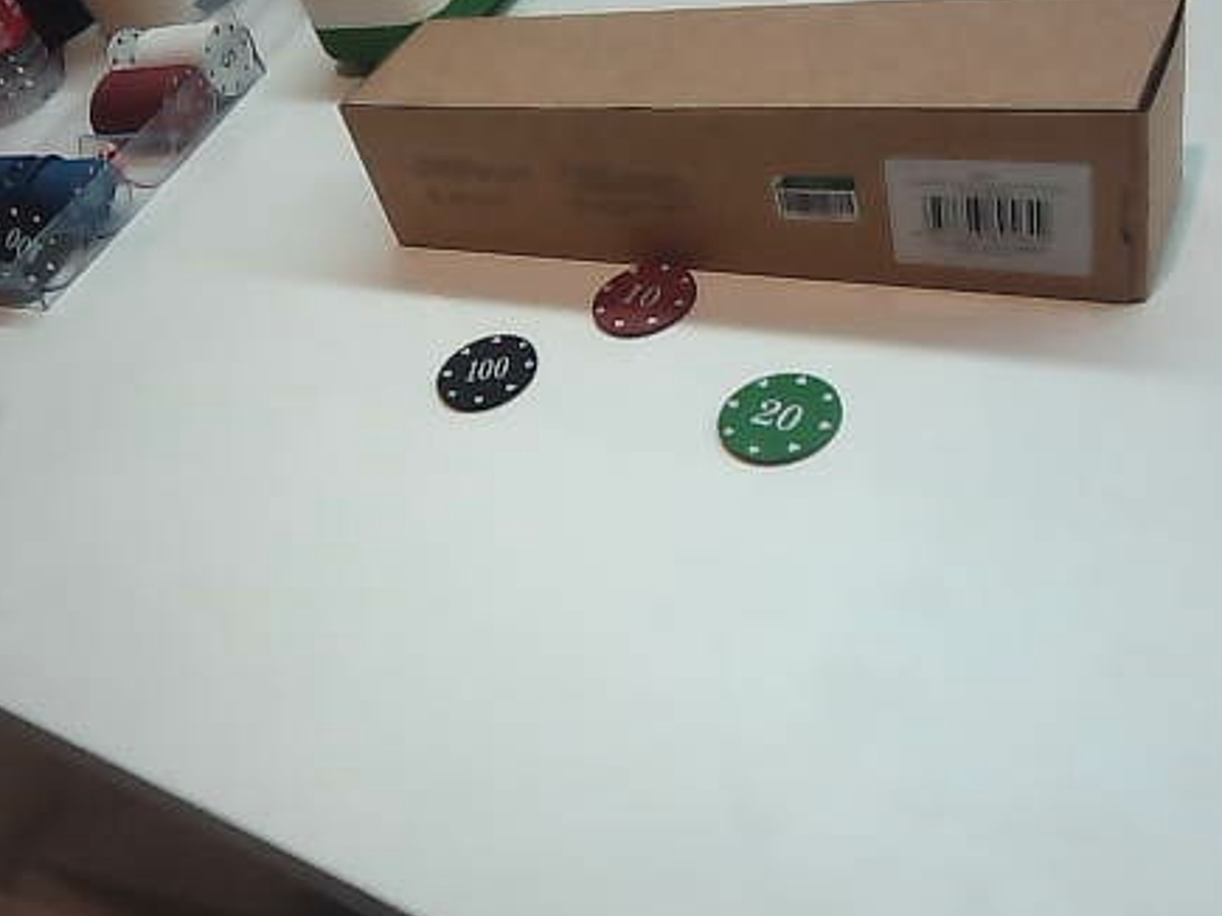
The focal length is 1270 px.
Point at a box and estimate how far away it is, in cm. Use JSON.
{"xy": [776, 139], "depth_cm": 40.9}
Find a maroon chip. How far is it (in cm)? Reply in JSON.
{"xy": [641, 299], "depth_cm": 46.2}
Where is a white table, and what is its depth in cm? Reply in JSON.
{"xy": [945, 731], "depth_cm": 31.1}
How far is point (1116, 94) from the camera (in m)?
0.35
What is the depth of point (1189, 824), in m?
0.28
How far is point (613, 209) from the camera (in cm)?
46.6
